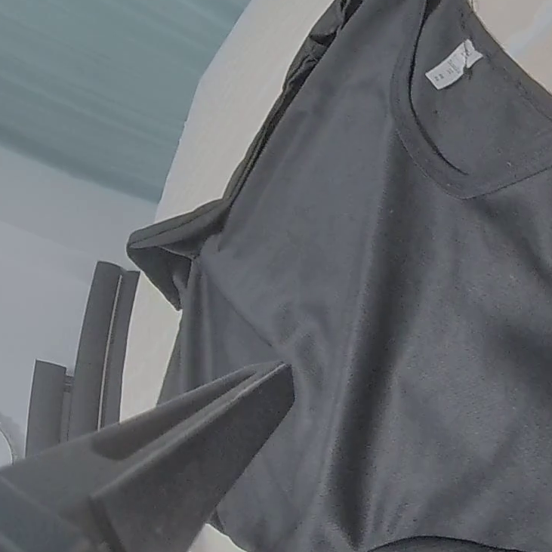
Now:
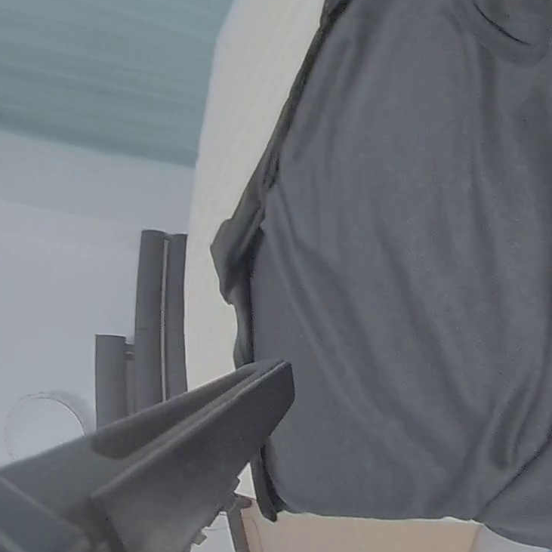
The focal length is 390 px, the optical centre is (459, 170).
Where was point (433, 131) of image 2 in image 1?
[362, 217]
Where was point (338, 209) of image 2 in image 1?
[270, 280]
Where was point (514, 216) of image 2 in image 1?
[421, 317]
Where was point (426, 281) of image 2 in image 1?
[337, 368]
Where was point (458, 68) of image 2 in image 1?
[392, 157]
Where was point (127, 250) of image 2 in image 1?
[80, 279]
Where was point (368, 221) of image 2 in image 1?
[294, 297]
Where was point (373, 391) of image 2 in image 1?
[280, 470]
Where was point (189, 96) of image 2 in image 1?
[164, 132]
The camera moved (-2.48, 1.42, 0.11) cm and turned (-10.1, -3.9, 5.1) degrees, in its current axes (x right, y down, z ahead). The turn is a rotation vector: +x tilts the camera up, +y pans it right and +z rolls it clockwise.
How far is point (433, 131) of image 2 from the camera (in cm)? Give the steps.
In image 1: (362, 217)
Lens distortion: small
With the camera's turn undone = (362, 217) rotated by (10.1, 3.9, -5.1) degrees = (392, 155)
Shift in x = 392 - 433 = -41 px
Pixels from centre = 392 - 459 = -67 px
Depth = (focal length * move right - pixels from centre * move ahead) / shift = (390 * (-2.48) - (-67) * 0.11) / (-41) = (-967.2 - (-7.37)) / (-41) = -959.83 / (-41) = 23.4 cm
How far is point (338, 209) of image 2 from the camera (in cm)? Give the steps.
In image 1: (270, 280)
Lens distortion: too large to triangulate
Estimated depth ≈ 28.8 cm
